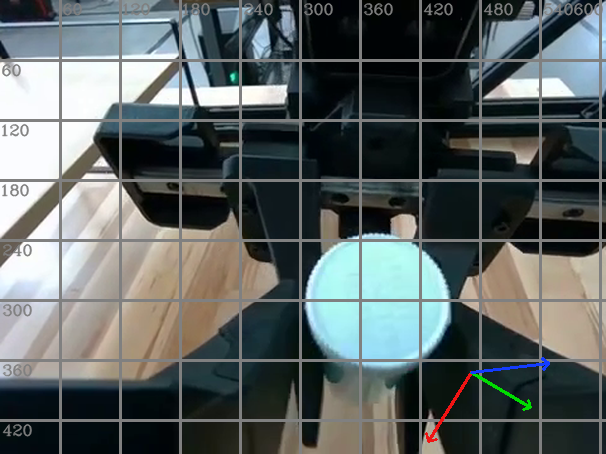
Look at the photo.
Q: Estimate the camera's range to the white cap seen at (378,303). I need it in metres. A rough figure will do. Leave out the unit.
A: 0.08
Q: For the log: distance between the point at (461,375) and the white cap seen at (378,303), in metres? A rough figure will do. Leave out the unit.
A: 0.02
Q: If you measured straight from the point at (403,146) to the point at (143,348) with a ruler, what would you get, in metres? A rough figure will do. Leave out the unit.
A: 0.29
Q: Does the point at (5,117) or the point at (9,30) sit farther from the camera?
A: point at (9,30)
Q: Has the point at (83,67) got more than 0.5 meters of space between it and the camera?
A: no
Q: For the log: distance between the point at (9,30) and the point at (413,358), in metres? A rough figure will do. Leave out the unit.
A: 0.53
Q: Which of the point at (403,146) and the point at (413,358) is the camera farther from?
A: point at (403,146)
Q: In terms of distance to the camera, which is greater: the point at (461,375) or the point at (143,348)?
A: point at (143,348)
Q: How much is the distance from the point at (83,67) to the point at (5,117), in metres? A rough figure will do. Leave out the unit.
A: 0.11
